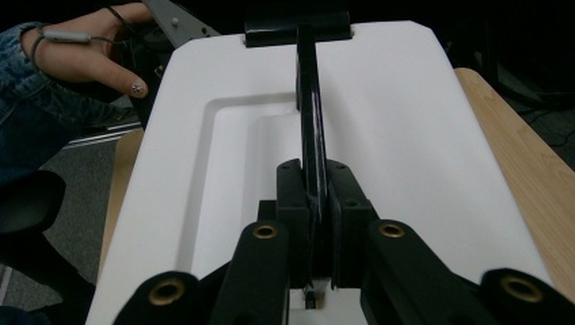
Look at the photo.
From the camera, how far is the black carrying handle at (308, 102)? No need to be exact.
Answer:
Roughly 10 centimetres.
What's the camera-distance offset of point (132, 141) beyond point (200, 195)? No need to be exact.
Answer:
Roughly 30 centimetres.
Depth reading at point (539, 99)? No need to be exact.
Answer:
Roughly 137 centimetres.
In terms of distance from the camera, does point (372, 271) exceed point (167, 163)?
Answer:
No.
